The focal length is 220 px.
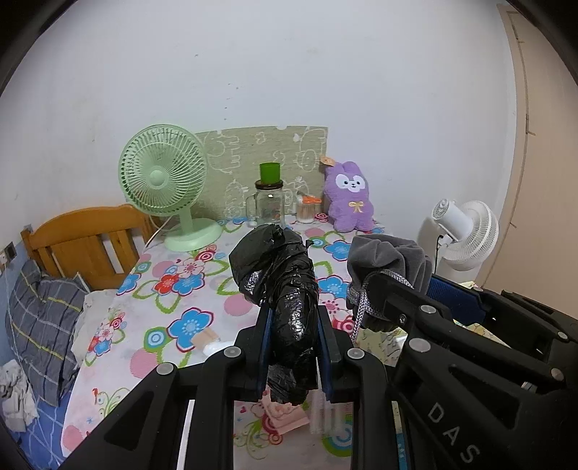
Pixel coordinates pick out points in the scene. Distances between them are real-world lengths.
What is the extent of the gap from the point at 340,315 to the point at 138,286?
0.43m

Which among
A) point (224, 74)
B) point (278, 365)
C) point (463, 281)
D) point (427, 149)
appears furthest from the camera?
point (463, 281)

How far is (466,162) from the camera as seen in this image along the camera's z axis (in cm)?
68.1

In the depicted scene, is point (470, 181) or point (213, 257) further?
point (470, 181)

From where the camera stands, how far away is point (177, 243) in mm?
538

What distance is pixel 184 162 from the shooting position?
1.291ft

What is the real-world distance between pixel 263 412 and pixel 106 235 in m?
0.83

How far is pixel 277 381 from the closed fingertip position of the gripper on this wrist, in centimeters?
4.6

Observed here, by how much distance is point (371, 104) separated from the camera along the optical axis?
556 mm

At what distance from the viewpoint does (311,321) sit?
0.306 ft

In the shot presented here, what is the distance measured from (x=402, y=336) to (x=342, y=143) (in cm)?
60.2

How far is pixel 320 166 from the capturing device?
2.153 ft

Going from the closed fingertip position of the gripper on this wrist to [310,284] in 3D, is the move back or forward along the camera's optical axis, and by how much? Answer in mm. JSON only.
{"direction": "back", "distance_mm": 28}

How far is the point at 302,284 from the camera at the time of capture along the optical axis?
101 millimetres

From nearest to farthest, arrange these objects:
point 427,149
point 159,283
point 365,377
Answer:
point 365,377
point 159,283
point 427,149

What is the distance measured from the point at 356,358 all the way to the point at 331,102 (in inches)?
27.12

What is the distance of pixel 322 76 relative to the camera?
49.9cm

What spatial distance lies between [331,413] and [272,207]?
47.4cm

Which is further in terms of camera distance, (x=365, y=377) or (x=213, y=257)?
(x=213, y=257)

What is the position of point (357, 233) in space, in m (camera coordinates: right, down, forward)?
(0.186, -0.055, 0.611)

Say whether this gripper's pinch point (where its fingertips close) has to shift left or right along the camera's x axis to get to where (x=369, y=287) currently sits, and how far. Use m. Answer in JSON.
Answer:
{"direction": "right", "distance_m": 0.041}

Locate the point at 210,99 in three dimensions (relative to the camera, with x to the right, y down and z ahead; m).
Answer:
(-0.231, -0.438, 0.497)

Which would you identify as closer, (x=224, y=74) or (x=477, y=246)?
(x=224, y=74)

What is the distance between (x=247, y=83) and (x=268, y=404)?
28.33 inches

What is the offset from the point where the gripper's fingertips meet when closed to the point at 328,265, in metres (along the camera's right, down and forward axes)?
(0.081, -0.007, 0.351)

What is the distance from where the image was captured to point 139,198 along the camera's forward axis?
40.4cm

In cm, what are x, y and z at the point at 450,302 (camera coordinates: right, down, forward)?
(9.0, 2.8, 10.0)
